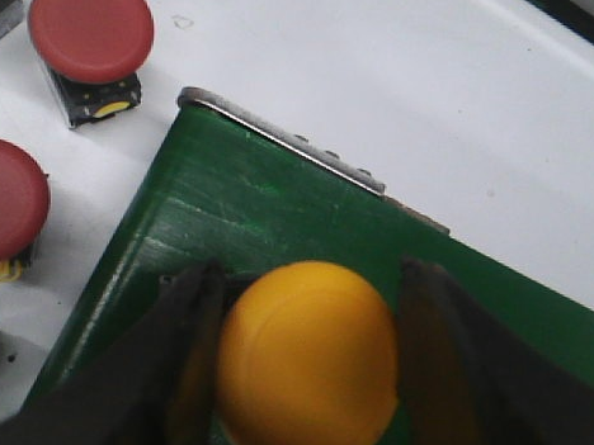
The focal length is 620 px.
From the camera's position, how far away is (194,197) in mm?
209

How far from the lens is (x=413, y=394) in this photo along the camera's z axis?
118 millimetres

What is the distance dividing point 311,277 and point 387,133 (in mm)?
204

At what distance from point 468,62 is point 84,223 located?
8.45 inches

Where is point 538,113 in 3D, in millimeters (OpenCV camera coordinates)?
(136, -61, 346)

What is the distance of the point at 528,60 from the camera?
34.7 centimetres

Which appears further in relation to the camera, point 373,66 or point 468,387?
point 373,66

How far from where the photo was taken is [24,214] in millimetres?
186

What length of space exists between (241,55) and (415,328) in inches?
8.11

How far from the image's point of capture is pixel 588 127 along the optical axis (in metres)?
0.36

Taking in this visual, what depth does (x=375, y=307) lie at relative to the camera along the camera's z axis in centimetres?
12.3

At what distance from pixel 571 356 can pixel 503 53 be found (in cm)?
17.2

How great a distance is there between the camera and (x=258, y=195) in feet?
0.71

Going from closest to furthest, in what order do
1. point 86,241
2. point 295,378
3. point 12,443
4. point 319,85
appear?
point 12,443 < point 295,378 < point 86,241 < point 319,85

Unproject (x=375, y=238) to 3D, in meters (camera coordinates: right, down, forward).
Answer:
(0.029, 0.006, 0.230)

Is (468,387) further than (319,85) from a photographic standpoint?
No

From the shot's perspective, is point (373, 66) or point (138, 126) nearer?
point (138, 126)

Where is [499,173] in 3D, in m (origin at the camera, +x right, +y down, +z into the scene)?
(0.109, -0.027, 0.333)

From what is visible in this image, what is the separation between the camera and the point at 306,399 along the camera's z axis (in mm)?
115

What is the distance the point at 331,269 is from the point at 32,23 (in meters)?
0.13

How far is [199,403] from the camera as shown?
108 millimetres

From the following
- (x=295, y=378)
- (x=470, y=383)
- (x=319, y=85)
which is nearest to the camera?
(x=470, y=383)

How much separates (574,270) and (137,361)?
0.31 m
